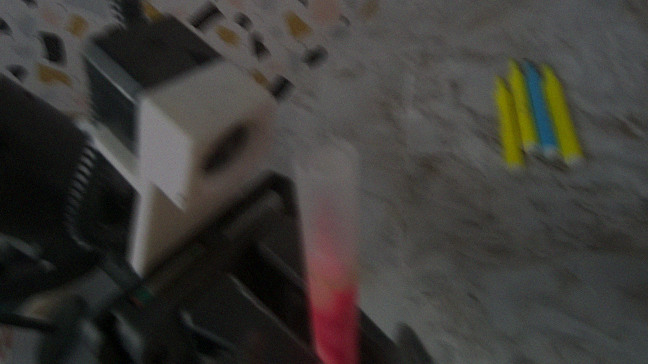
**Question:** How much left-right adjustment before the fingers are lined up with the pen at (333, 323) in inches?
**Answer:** right: 0.1

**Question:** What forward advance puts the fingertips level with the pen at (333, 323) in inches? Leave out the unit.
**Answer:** 0.3

